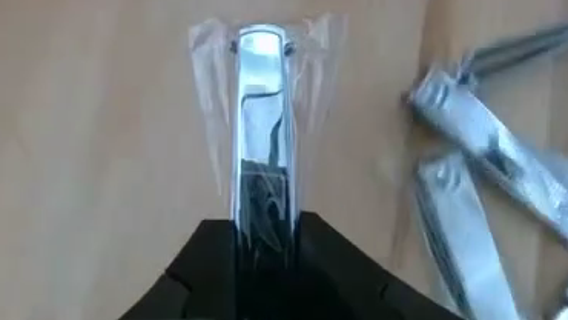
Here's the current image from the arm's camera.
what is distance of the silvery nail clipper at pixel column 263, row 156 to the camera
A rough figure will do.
Roughly 101 millimeters
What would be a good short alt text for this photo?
Gripper holding a wrapped nail clipper
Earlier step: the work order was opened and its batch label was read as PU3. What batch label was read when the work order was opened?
PU3
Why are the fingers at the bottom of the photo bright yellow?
They aren't yellow; they're black
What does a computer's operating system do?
It manages the computer's hardware and lets other programs run.
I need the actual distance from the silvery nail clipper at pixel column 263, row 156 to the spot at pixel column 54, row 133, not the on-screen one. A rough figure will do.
Roughly 105 millimeters
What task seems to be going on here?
Picking up nail clippers
